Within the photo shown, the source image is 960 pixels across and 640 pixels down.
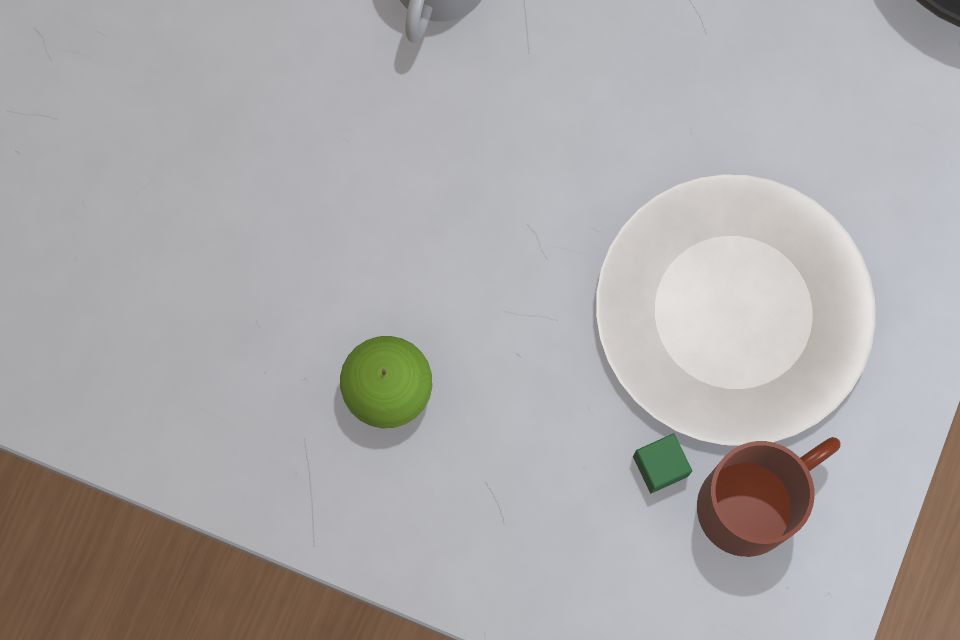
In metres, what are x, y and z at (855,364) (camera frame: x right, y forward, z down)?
(0.265, 1.289, 0.031)

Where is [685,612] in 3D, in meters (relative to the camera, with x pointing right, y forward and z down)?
(0.142, 1.262, 0.202)

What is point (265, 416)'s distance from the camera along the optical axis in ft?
4.242

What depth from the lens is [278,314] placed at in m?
1.311

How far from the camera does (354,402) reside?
124.8 centimetres

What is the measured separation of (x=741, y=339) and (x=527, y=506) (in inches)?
7.66

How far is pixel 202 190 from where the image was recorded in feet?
4.370

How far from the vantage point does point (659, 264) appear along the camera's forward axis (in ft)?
4.312

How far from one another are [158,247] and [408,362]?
21.5 cm

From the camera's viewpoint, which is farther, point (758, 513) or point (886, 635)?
point (886, 635)

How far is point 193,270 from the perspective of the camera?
51.88 inches

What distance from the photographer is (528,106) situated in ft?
4.425

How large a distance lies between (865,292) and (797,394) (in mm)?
89

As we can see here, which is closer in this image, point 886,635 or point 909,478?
point 909,478

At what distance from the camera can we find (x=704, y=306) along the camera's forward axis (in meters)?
1.310

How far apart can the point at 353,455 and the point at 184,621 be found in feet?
2.527
